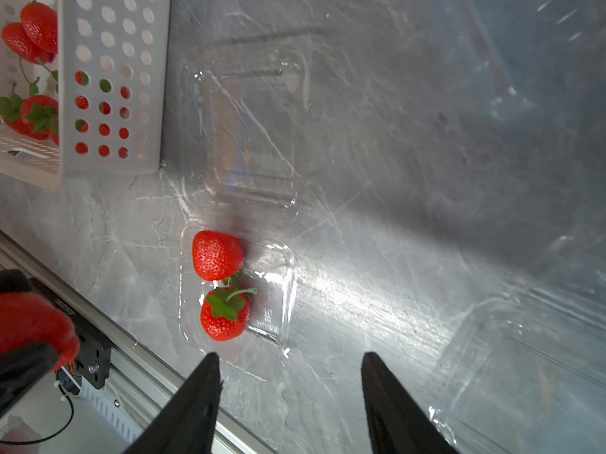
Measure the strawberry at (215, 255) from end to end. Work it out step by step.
Physical size ≈ 3.8 cm
Edges: (192, 255), (243, 255)
Apparent size = 243 - 192 = 51 px
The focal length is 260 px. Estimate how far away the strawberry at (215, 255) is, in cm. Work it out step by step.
Distance = focal length * physical size / apparent size = 260 * 3.8 / 51 = 19.4 cm
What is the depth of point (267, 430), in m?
0.229
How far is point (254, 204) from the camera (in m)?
0.208
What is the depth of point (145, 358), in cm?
29.5
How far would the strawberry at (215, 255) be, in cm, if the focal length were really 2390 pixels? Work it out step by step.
Distance = focal length * physical size / apparent size = 2390 * 3.8 / 51 = 178.1 cm
